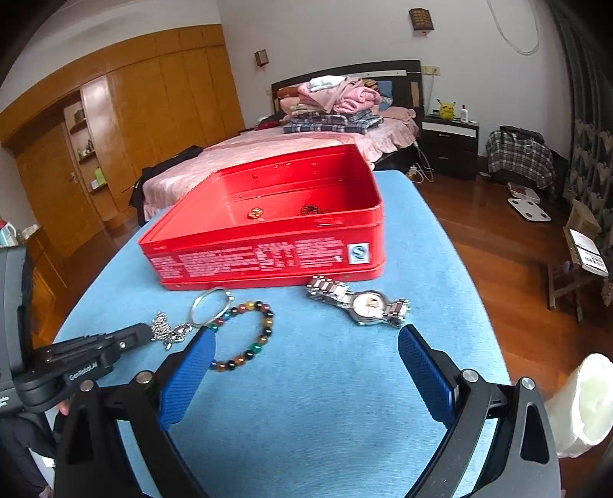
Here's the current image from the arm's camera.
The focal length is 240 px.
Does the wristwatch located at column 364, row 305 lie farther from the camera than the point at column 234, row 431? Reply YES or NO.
YES
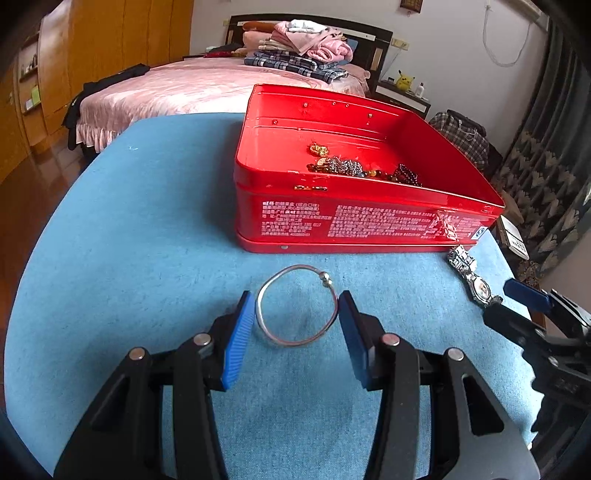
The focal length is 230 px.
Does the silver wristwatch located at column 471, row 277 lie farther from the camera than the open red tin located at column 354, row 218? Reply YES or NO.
YES
